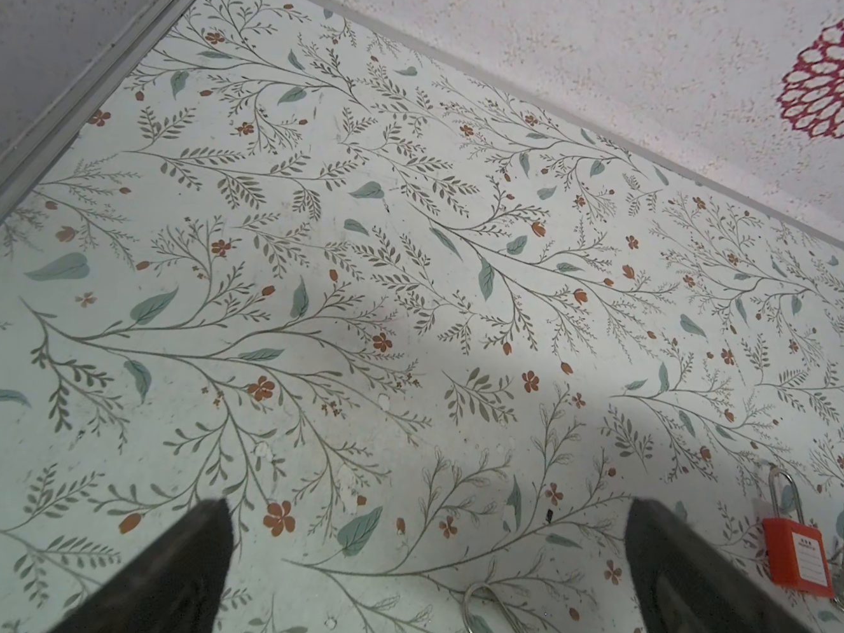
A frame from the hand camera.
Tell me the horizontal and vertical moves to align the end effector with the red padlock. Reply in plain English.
It needs 29.6cm to the right and 24.1cm down.
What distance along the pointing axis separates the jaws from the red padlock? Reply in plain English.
I'd say 15.3cm.
